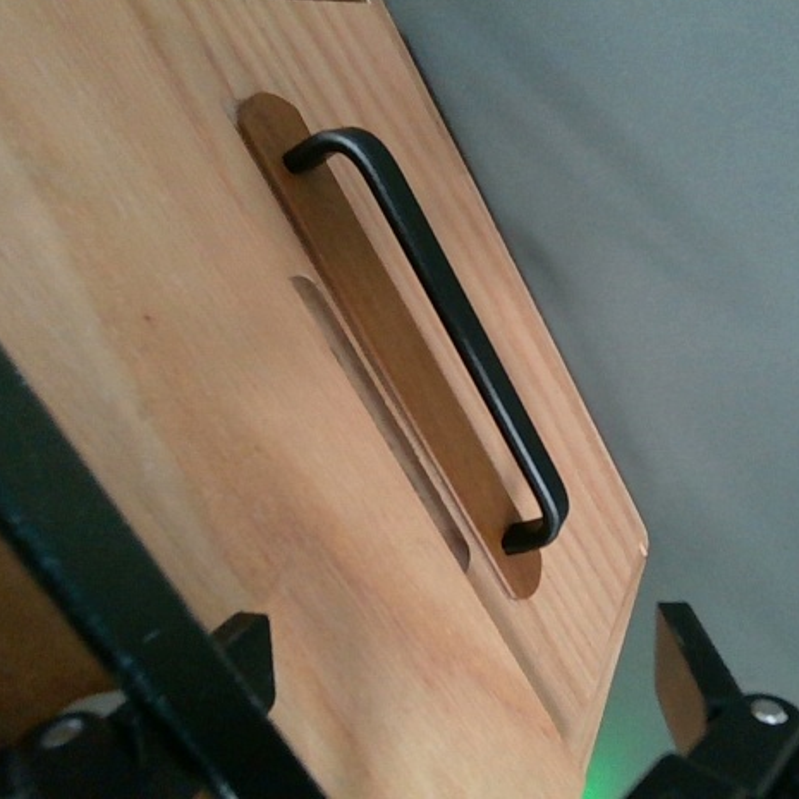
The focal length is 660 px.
You point straight at the handle located at 356,145 after moving 3.4 cm to the left and 12.1 cm up.
The axial distance from the jaws to the handle located at 356,145 is 6.7 cm.
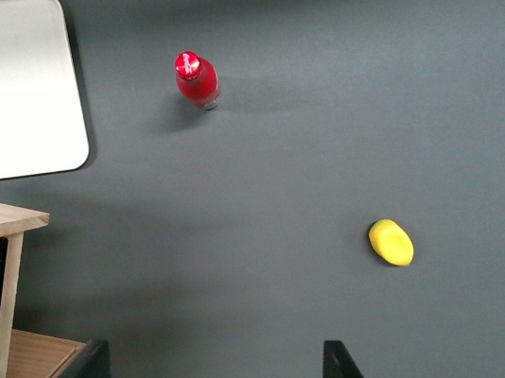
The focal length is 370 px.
You point straight at the red bottle located at 196,73 after moving 3.4 cm to the left and 18.4 cm up.
The axial distance from the jaws to the red bottle located at 196,73 is 26.8 cm.
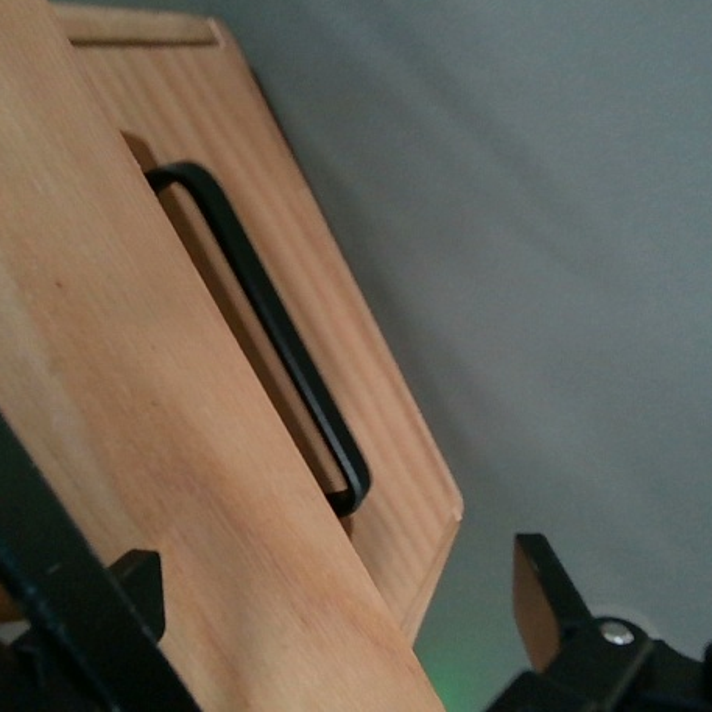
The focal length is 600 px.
You point straight at the handle located at 190,175 after moving 6.0 cm to the left and 10.6 cm up.
The axial distance from the jaws to the handle located at 190,175 is 9.4 cm.
